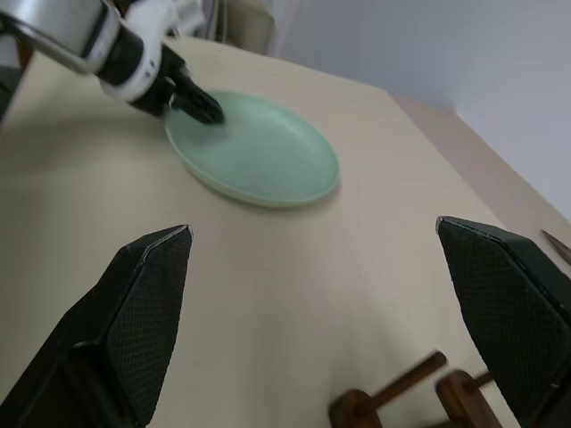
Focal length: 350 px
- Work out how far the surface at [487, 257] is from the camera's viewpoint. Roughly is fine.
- Estimated at 8 cm.
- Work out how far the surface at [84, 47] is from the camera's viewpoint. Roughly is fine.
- Estimated at 26 cm.
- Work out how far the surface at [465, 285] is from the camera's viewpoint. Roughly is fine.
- Estimated at 9 cm.
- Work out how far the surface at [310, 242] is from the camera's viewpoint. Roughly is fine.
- Estimated at 33 cm.
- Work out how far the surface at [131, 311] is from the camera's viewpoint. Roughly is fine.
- Estimated at 7 cm.
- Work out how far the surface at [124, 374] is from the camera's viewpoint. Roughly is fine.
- Estimated at 6 cm.
